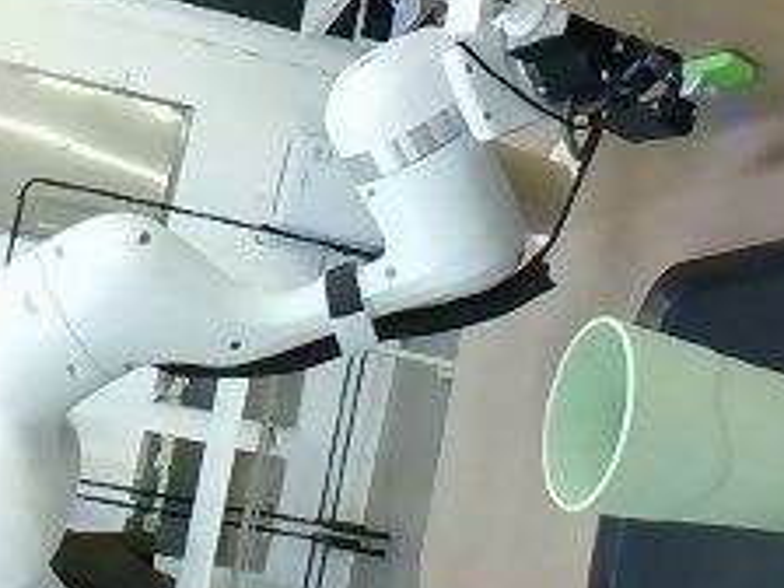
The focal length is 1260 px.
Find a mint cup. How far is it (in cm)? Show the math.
Location: (666, 432)
Edges: (718, 521), (736, 361)
Span in pixels = √((736 - 718)² + (521 - 361)²) = 161 px
True span ≈ 7.0 cm
Depth = focal length × true span / span in pixels = 1260 × 7.0 / 161 = 54.8 cm
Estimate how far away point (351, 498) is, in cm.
434.4
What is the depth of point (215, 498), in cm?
370.6
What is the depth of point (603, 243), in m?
0.96
